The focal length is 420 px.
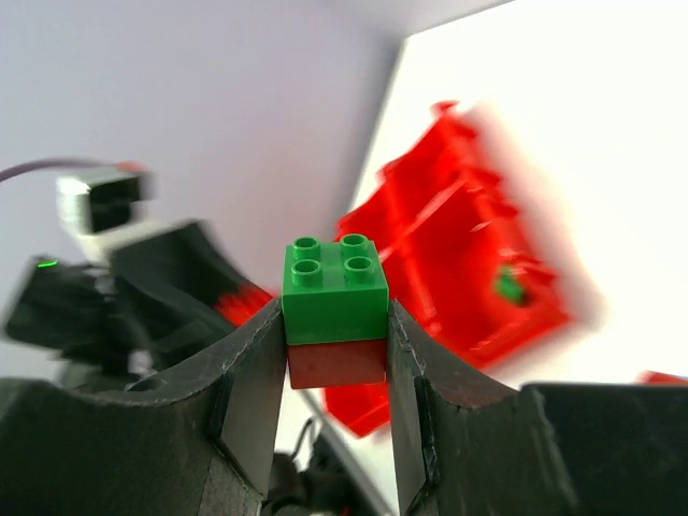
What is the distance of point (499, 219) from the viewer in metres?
0.438

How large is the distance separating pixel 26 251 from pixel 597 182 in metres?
0.775

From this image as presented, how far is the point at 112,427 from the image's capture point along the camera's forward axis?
0.046 meters

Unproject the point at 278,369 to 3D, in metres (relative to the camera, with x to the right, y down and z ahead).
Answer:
(-0.022, 0.033, 0.124)

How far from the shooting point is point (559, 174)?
452 mm

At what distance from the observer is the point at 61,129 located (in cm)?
62.6

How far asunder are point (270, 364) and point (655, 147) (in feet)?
1.356

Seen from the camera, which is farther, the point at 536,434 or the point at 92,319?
the point at 92,319

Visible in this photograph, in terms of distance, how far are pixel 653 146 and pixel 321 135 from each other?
0.572m

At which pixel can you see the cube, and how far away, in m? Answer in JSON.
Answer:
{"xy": [337, 310], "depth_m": 0.128}

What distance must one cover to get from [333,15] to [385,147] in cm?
26.7

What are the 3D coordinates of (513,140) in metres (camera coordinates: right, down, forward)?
(0.198, -0.142, 0.516)

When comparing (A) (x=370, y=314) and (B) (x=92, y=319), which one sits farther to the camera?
(B) (x=92, y=319)

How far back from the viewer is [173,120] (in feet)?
2.279

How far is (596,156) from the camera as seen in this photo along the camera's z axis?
421 millimetres

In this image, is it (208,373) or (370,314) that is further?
(370,314)

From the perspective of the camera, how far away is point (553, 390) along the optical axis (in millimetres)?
34

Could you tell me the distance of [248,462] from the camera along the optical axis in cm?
9.2
